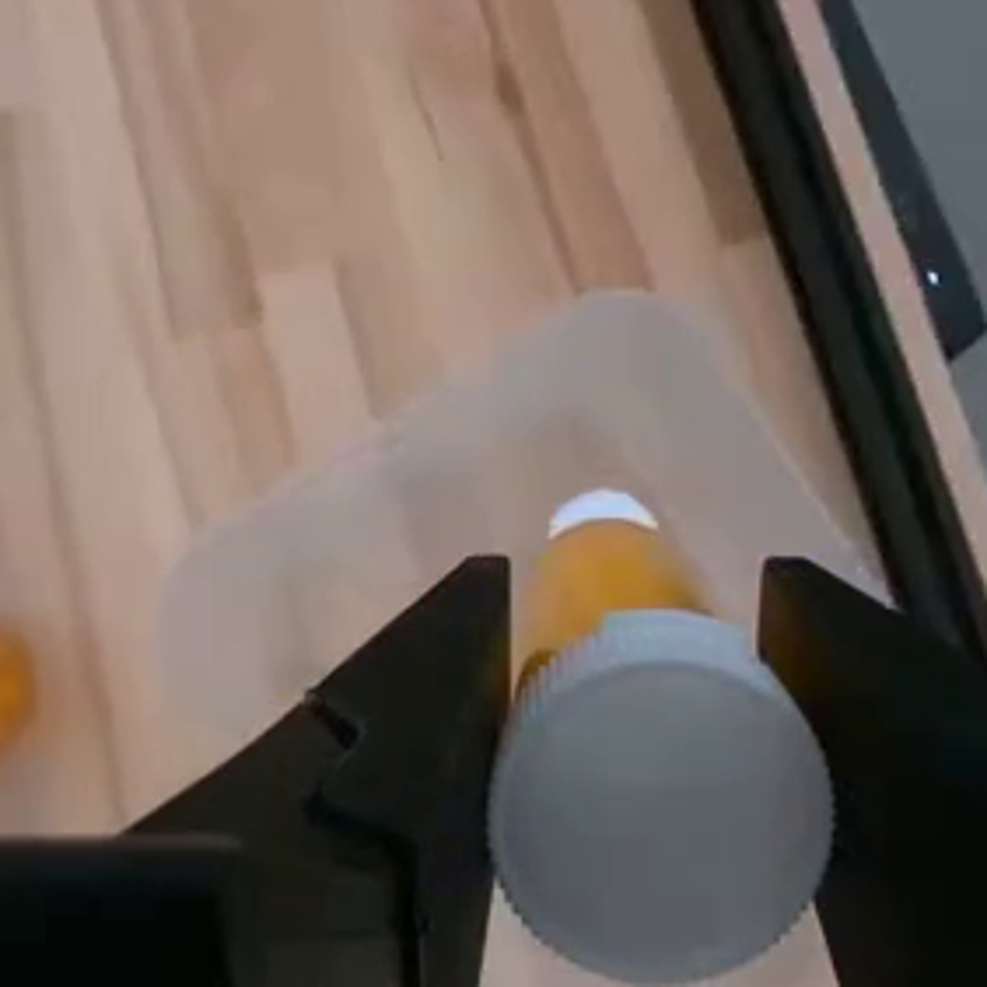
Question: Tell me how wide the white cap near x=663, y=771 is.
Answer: I'd estimate 0.025 meters.

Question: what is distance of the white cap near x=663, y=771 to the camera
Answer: Looks like 0.084 meters.

